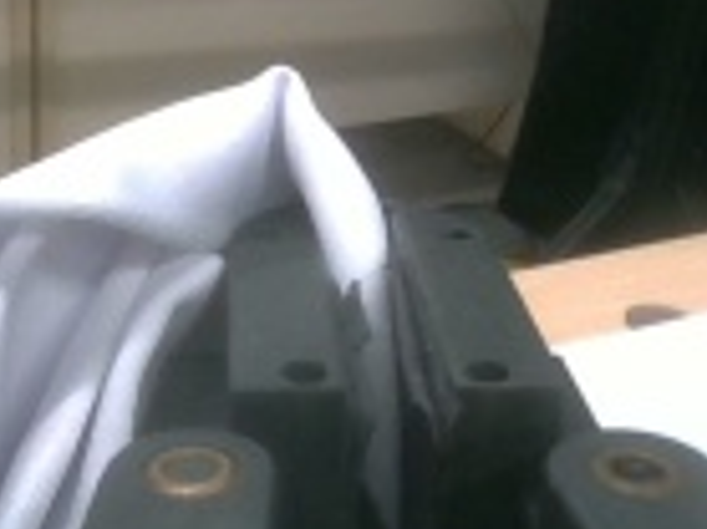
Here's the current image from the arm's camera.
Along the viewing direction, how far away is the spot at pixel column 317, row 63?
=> 1.81 m.
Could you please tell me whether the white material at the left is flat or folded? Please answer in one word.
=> Folded
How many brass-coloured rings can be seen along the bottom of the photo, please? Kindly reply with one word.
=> Two
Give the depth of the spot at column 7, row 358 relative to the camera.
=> 0.12 m.
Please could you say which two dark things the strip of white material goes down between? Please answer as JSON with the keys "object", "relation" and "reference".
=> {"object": "strip of white material", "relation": "between", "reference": "the two dark gripper jaws"}
